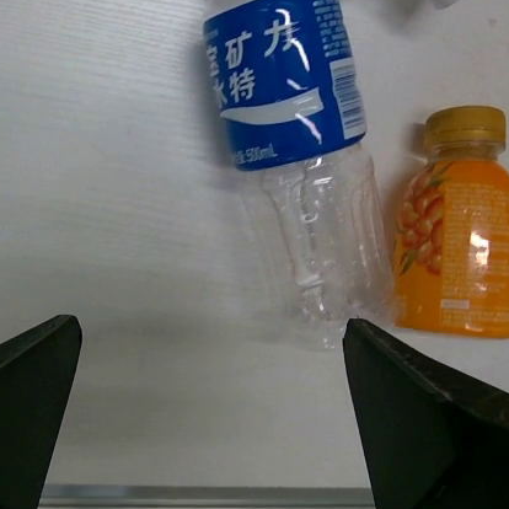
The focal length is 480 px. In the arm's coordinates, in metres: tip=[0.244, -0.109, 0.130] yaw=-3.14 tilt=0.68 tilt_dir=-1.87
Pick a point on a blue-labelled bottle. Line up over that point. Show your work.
Blue-labelled bottle: at (276, 36)
Spot straight below the gripper: (167, 253)
Error right in the picture ≈ 0.039 m
Error up in the picture ≈ 0.098 m
Picture right, in the arm's axes = (cos(yaw), sin(yaw)) = (cos(-3.14), sin(-3.14)) = (-1.000, -0.002)
Picture up, in the arm's axes = (-sin(yaw), cos(yaw)) = (0.002, -1.000)
Move = error right · picture right + error up · picture up = 0.039 · (-1.000, -0.002) + 0.098 · (0.002, -1.000) = (-0.039, -0.098) m
Target = tip + move = (0.244, -0.109) + (-0.039, -0.098) = (0.205, -0.207) m
Length of the move = √((-0.039)² + (-0.098)²) = 0.105 m
Already lined up (within 0.02 m)? 0.105 ≥ 0.02, so no
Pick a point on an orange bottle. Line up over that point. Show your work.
Orange bottle: at (461, 217)
Spot straight below the gripper: (167, 253)
Error right in the picture ≈ 0.135 m
Error up in the picture ≈ 0.024 m
Picture right, in the arm's axes = (cos(yaw), sin(yaw)) = (cos(-3.14), sin(-3.14)) = (-1.000, -0.002)
Picture up, in the arm's axes = (-sin(yaw), cos(yaw)) = (0.002, -1.000)
Move = error right · picture right + error up · picture up = 0.135 · (-1.000, -0.002) + 0.024 · (0.002, -1.000) = (-0.135, -0.024) m
Target = tip + move = (0.244, -0.109) + (-0.135, -0.024) = (0.109, -0.133) m
Length of the move = √((-0.135)² + (-0.024)²) = 0.137 m
Already lined up (within 0.02 m)? 0.137 ≥ 0.02, so no
